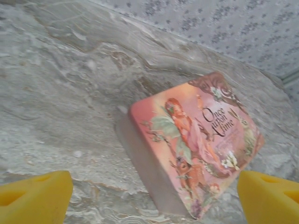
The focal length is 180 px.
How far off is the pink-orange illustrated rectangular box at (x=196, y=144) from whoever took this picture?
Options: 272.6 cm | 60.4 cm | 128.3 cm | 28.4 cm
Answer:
28.4 cm
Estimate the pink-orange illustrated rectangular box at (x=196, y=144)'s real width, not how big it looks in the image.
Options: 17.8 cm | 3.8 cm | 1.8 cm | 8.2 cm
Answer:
17.8 cm
